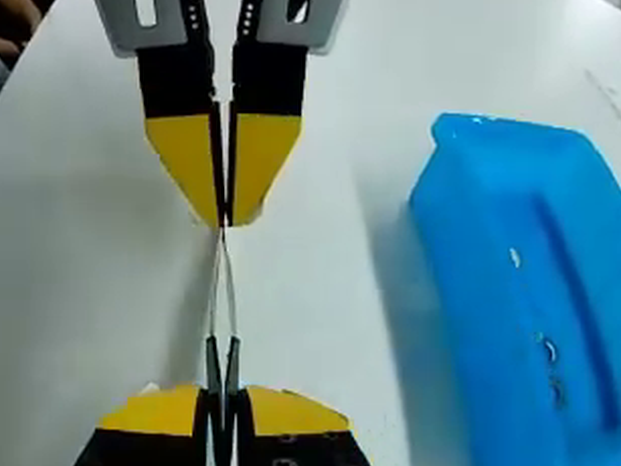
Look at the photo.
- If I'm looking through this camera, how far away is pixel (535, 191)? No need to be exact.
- around 0.24 m
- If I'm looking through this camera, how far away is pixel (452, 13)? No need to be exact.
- around 0.39 m
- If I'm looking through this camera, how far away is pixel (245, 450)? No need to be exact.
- around 0.08 m
